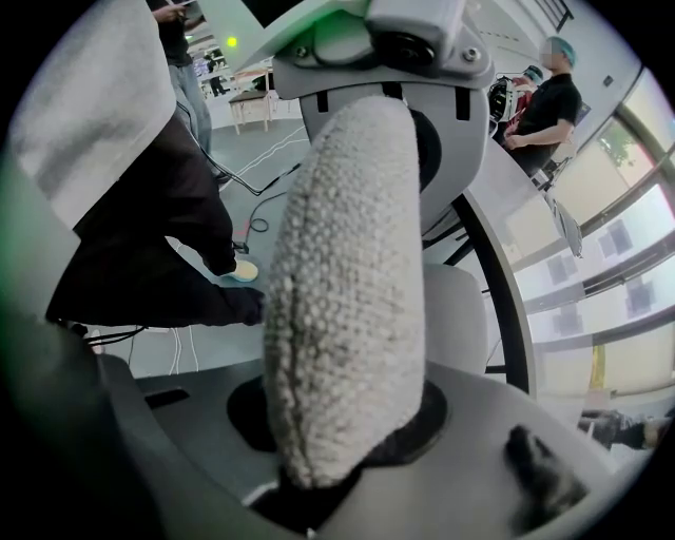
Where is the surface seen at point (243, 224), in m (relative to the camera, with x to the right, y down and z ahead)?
(-0.648, -0.311, 0.949)

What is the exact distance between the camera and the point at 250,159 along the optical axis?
3.894 feet

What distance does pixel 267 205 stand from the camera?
3.347 feet

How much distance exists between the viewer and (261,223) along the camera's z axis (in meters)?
0.963

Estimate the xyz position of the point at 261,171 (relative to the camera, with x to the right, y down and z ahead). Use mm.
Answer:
(-667, -839, 1140)

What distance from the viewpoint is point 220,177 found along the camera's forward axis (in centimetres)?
104.4

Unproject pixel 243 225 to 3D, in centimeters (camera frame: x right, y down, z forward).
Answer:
(-64.6, -30.3, 94.8)

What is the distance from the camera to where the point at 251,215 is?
97.5cm

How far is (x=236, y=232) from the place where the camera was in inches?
36.39

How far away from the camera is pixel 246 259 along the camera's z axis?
34.59 inches

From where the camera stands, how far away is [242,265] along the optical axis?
0.779m

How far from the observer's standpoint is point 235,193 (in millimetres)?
1034
